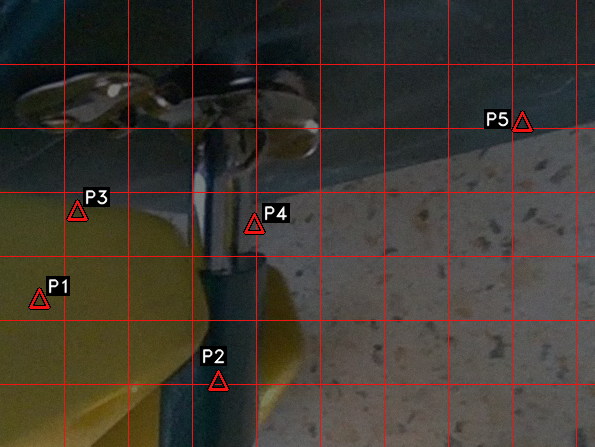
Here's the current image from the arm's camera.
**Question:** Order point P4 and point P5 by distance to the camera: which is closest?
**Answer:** point P5

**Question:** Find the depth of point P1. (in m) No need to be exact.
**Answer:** about 0.06m

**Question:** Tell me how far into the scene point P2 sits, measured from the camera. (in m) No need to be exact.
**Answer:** about 0.09m

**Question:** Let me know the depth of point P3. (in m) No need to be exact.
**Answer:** about 0.07m

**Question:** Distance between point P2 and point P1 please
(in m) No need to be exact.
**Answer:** about 0.03m

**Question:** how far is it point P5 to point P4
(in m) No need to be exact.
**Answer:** about 0.07m

